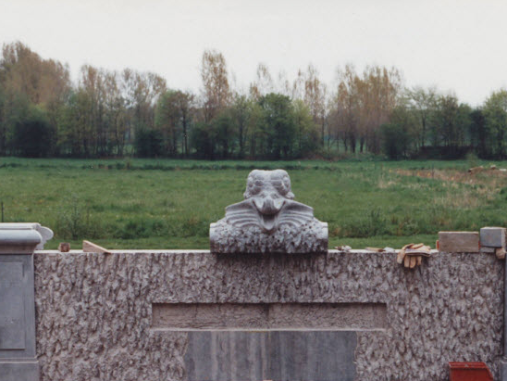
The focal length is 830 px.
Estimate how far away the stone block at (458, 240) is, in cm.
590.6
